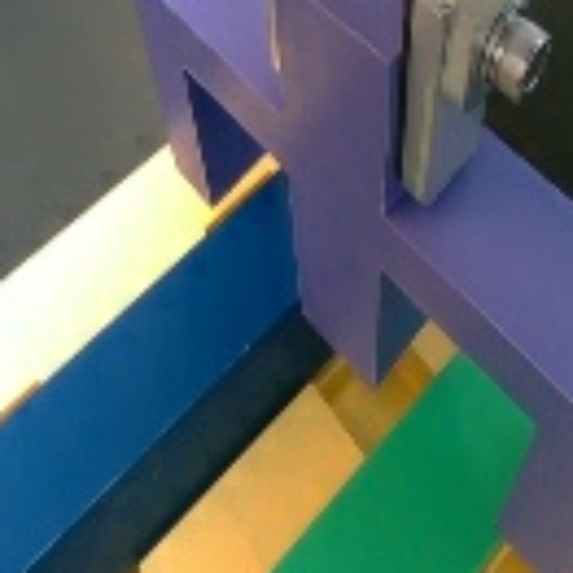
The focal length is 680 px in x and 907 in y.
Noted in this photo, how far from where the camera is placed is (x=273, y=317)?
209mm

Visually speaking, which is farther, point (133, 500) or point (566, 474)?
point (133, 500)

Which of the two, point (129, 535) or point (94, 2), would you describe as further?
point (94, 2)

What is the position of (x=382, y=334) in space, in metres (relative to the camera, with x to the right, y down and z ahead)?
(0.026, 0.010, 0.182)

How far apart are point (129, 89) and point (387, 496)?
239mm

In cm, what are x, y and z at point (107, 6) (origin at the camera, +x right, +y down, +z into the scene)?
(-10.1, -11.9, 38.8)

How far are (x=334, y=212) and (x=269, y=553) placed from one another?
0.091 m

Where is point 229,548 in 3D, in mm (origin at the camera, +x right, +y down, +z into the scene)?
(-17, 60, 214)

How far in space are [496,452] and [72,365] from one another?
12.5cm

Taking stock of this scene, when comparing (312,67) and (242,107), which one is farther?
(242,107)

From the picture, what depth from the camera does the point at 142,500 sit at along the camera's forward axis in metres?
0.205

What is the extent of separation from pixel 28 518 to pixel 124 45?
0.236 m

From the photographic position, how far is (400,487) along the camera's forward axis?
0.621ft

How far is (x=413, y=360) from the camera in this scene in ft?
0.795

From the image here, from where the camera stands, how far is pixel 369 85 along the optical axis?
12.6 cm

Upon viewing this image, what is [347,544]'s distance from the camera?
0.184m

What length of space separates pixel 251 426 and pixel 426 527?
70mm

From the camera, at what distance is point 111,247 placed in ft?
0.855

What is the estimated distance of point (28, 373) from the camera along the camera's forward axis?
0.242 meters

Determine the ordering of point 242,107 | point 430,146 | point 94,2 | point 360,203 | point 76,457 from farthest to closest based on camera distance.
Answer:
point 94,2 → point 76,457 → point 242,107 → point 360,203 → point 430,146

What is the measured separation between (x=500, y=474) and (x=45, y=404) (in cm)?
13.1

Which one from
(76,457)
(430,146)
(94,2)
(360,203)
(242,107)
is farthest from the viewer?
(94,2)

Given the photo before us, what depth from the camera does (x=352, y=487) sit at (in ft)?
0.623
